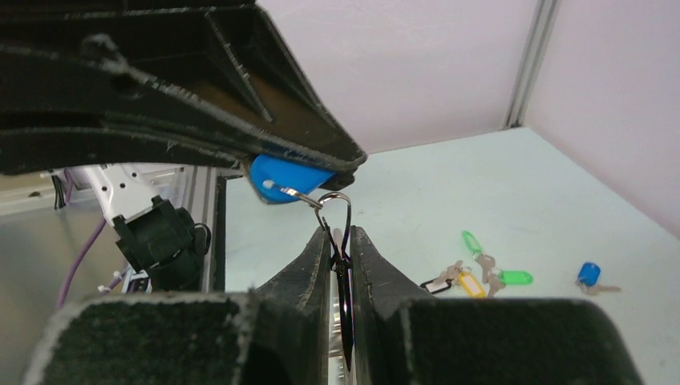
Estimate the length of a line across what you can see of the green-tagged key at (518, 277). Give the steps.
Physical size ≈ 4.9 cm
Edge pixels: (499, 277), (532, 277)
Apparent size = 532 - 499 = 33 px
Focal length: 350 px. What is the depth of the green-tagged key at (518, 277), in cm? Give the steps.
Depth = focal length · physical size / apparent size = 350 · 4.9 / 33 = 52.0 cm
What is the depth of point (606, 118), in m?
0.626
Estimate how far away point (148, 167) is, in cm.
72.7
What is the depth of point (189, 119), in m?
0.113
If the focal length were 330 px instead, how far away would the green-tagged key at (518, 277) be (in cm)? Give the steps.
Depth = focal length · physical size / apparent size = 330 · 4.9 / 33 = 49.0 cm
